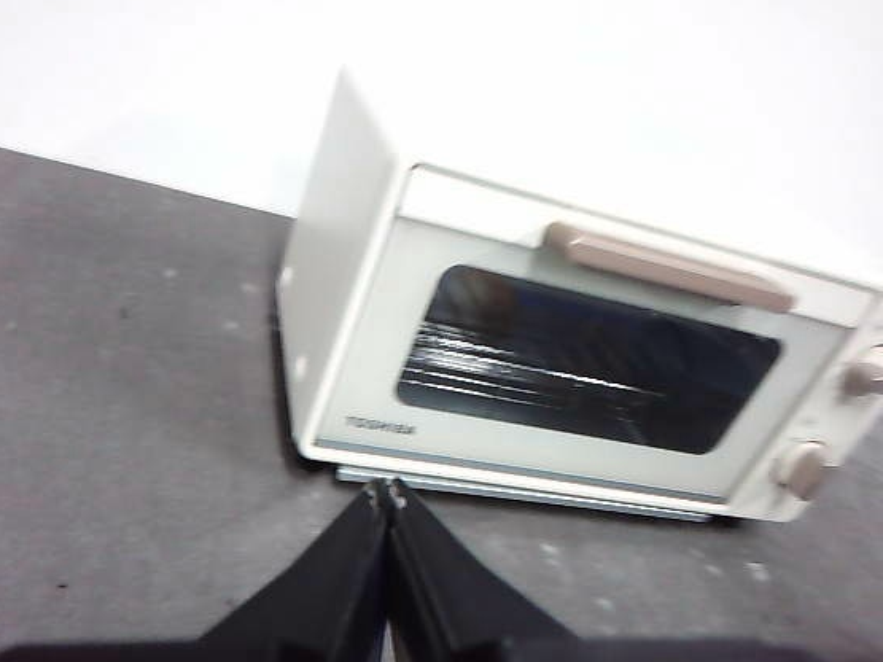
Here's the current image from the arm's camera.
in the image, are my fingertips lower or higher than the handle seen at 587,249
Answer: lower
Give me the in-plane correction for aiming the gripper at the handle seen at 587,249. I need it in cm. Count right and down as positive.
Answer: (+9.1, -0.2)
